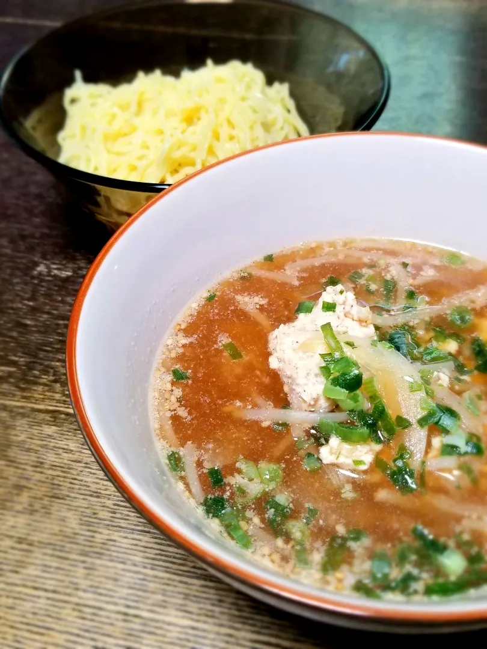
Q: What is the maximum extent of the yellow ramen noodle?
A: approximately 0.122 metres
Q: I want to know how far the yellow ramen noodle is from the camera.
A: approximately 0.438 metres
